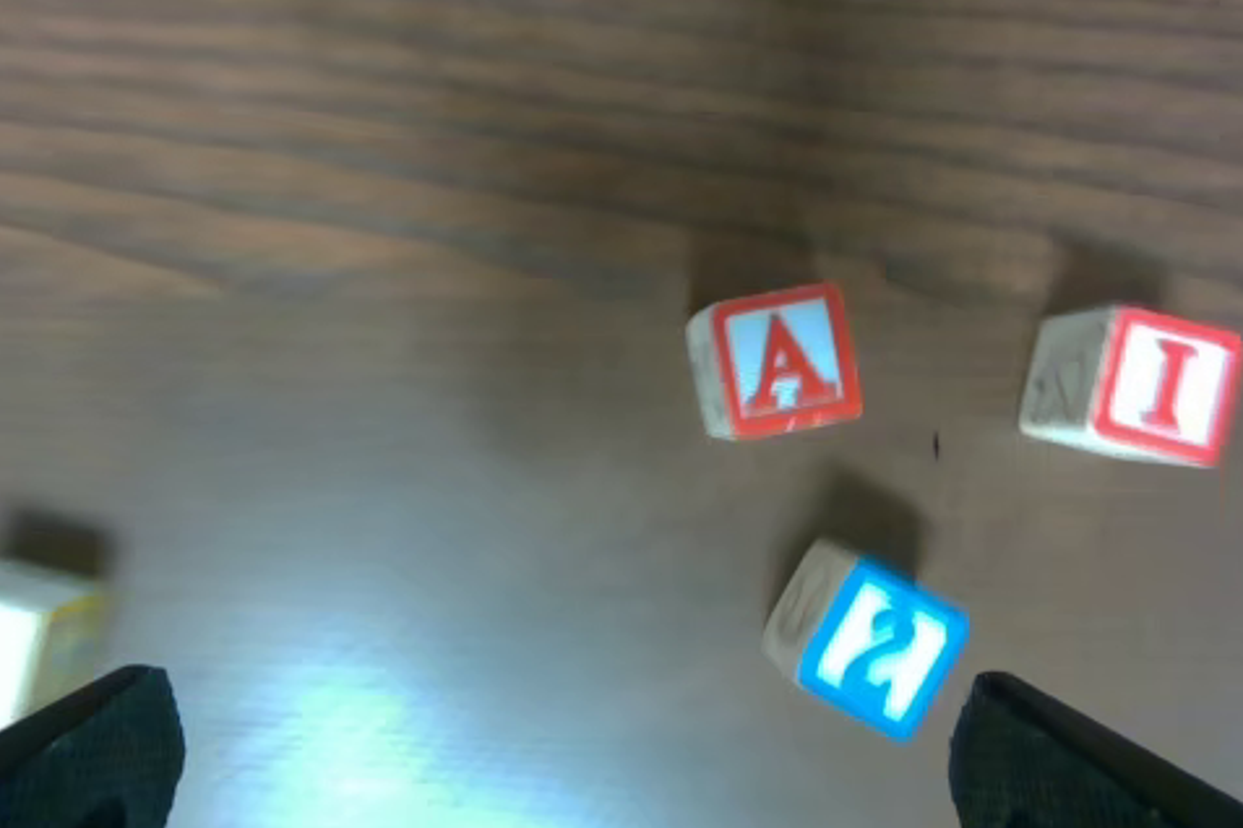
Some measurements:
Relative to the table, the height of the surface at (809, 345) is 31 mm.
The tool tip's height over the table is 120 mm.
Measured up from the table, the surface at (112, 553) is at 0 mm.
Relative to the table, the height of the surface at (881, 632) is 31 mm.
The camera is 215 mm above the table.
